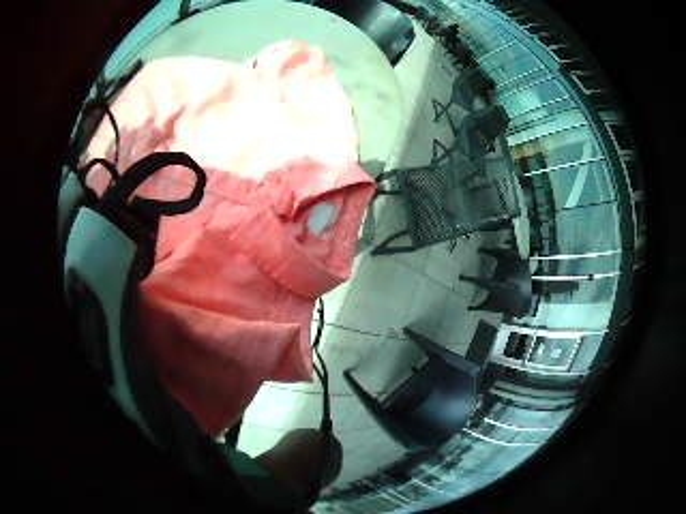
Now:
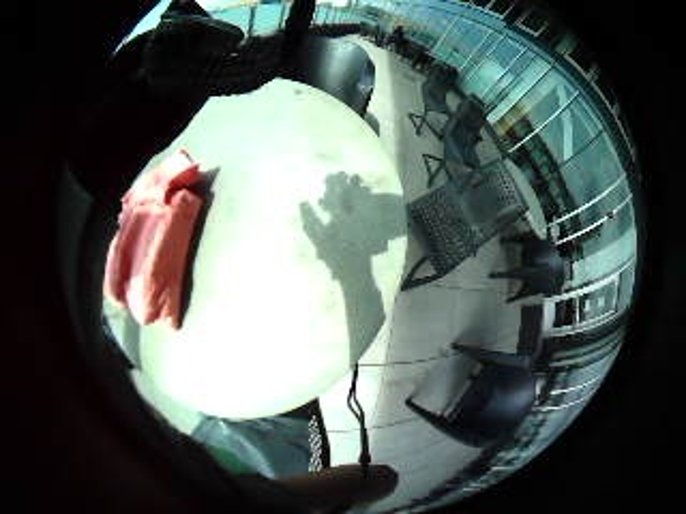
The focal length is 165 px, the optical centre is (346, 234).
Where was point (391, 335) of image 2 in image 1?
[347, 295]
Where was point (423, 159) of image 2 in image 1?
[433, 143]
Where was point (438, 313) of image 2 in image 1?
[399, 292]
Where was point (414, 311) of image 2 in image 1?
[377, 279]
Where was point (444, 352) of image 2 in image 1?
[394, 334]
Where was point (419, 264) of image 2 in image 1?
[396, 235]
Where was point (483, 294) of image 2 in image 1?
[447, 291]
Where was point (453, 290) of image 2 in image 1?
[420, 275]
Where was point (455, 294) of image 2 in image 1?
[420, 280]
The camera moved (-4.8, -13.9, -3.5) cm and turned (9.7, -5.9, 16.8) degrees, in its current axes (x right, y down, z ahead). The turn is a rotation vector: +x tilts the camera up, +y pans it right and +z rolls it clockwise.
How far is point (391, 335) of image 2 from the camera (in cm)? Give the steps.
Match in image 1: (347, 295)
Lens distortion: too large to triangulate
Depth by eye ≈ 94.8 cm
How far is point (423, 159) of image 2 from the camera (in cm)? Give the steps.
Match in image 1: (433, 143)
Lens distortion: too large to triangulate
Depth by eye ≈ 162.9 cm
